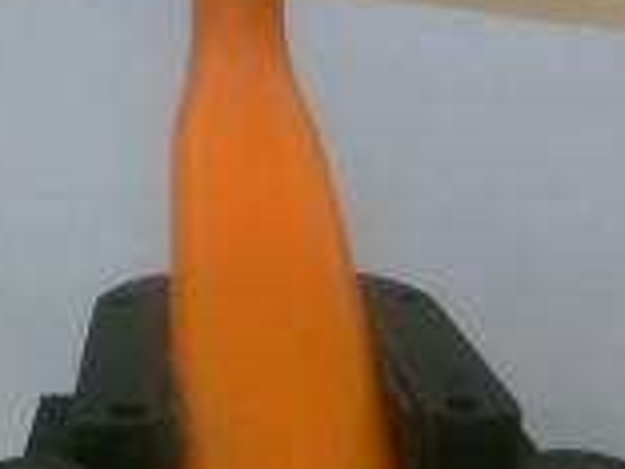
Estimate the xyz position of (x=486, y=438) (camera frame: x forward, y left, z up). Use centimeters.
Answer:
(7.6, -1.4, -1.7)

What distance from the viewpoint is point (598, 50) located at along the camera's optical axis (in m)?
0.33

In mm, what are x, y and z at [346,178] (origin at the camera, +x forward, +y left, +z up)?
(272, -9, 17)

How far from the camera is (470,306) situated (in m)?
0.23

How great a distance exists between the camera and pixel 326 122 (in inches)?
11.74

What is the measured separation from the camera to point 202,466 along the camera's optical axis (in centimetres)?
8.0

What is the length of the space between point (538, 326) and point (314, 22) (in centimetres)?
18.5

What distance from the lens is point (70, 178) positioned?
0.27 meters

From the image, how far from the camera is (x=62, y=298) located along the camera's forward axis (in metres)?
0.23

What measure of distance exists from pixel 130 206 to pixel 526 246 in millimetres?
113

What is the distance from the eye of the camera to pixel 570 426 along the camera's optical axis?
0.20 meters

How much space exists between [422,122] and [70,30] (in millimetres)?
160

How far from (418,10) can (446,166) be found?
11.3 centimetres

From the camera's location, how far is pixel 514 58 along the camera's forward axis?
1.082 feet

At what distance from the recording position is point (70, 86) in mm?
324

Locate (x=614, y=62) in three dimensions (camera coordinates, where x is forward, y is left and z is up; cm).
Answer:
(32.6, -10.3, 5.9)
